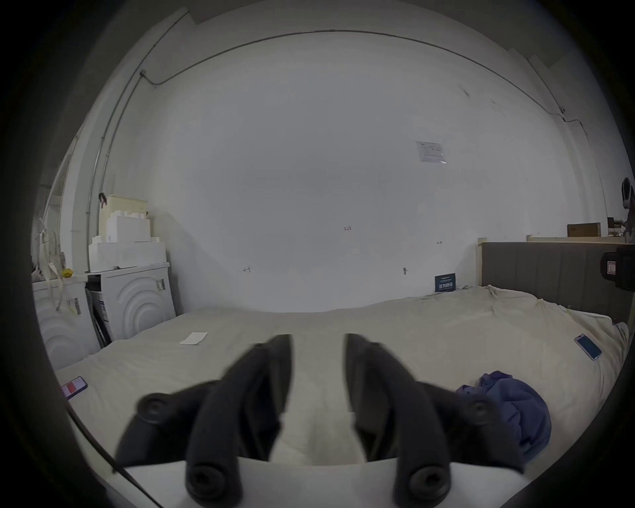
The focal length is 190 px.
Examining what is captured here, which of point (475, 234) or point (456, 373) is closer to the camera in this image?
point (456, 373)

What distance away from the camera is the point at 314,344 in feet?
2.12

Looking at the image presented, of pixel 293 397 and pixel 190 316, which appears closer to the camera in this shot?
pixel 293 397

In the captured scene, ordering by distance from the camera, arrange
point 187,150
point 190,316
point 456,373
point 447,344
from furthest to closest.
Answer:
point 187,150
point 190,316
point 447,344
point 456,373

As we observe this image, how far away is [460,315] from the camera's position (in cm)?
64.5

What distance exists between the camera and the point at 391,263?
42.26 inches

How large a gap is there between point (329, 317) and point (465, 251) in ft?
3.37

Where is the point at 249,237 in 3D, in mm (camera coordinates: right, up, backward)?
(-429, 103, -1116)

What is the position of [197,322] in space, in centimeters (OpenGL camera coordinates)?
(-65.2, -36.9, -83.7)

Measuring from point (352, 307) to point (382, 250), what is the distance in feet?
1.27

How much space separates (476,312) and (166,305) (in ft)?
5.80

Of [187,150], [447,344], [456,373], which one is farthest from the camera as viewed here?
[187,150]

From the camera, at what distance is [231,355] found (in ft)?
1.81

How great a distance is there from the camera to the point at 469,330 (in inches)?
20.16

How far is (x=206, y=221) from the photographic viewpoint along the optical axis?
3.707 feet

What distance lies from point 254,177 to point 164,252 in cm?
85.7

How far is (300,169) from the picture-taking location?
42.47 inches

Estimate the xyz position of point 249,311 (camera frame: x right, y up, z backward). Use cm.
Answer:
(-42.0, -35.1, -106.8)

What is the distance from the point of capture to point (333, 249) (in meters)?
1.09

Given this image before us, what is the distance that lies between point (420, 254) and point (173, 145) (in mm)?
2112

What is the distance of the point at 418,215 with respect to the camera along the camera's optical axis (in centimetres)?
105.2

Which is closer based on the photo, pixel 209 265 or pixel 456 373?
pixel 456 373

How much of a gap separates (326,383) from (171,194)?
160.1 cm
